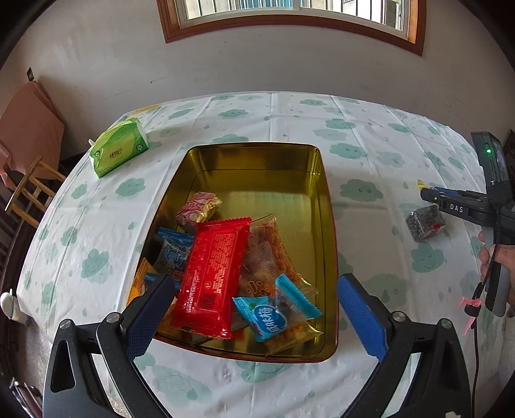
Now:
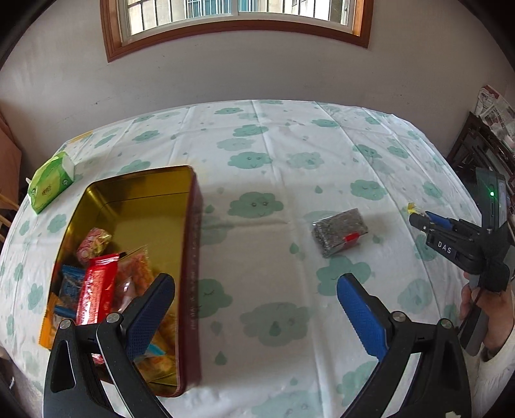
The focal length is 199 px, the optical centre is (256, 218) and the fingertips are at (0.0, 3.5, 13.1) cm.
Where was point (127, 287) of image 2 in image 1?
[264, 253]
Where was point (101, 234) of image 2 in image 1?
[213, 199]
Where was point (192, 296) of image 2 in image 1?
[336, 265]
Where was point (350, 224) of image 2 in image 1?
[434, 216]
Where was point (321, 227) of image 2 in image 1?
[417, 215]
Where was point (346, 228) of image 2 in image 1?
[432, 218]
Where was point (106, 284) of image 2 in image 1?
[237, 248]
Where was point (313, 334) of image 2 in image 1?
[410, 302]
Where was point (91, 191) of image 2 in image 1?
[192, 154]
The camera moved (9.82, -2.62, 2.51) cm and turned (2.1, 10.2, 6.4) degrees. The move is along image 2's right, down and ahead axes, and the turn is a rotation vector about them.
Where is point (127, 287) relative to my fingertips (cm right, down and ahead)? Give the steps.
Match in image 1: (264, 253)
Lens distortion: too large to triangulate
Depth by eye ≈ 14.8 cm
Right of the camera ≈ -11.9 cm
Down from the camera ≈ 6.4 cm
Offset = (right, down, depth) - fingertips = (-11.9, 6.4, 14.8) - (0.0, 3.5, 13.1) = (-11.9, 2.9, 1.7) cm
Would the fingertips close on that exact spot? no
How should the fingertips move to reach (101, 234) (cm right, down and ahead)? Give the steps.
Match in image 1: (213, 199)
Lens distortion: too large to triangulate
Depth by eye ≈ 18.8 cm
Right of the camera ≈ -18.8 cm
Down from the camera ≈ 2.0 cm
Offset = (right, down, depth) - fingertips = (-18.8, 2.0, 18.8) - (0.0, 3.5, 13.1) = (-18.8, -1.5, 5.7) cm
Would the fingertips close on that exact spot? no
